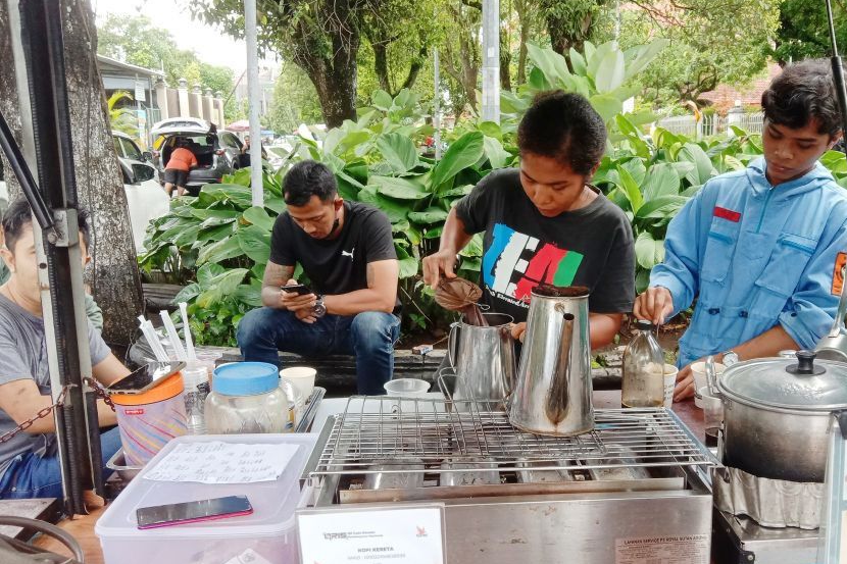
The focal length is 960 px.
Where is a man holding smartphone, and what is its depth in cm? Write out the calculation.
Location: (334, 277)
Endpoints: (315, 161), (360, 394)
Size in the image = sqrt((360 - 315)**2 + (394 - 161)**2) = 237 px
Real size ~ 87.5 cm
Distance from the camera = focal length * real size / size in the image = 960 * 87.5 / 237 = 354.4 cm
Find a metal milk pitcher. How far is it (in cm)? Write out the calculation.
Location: (555, 365)
Endpoints: (550, 434), (560, 287)
Size in the image = sqrt((560 - 550)**2 + (434 - 287)**2) = 147 px
Real size ~ 21.8 cm
Distance from the camera = focal length * real size / size in the image = 960 * 21.8 / 147 = 142.4 cm
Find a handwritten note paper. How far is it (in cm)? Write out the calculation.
Location: (225, 462)
Endpoints: (145, 474), (292, 458)
Size in the image = sqrt((292 - 145)**2 + (474 - 458)**2) = 148 px
Real size ~ 23.6 cm
Distance from the camera = focal length * real size / size in the image = 960 * 23.6 / 148 = 153.1 cm
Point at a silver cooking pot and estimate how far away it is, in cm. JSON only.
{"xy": [791, 412], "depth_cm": 126.8}
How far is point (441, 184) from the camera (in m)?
4.53
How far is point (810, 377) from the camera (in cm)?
131.1
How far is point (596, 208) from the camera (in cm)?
252.3
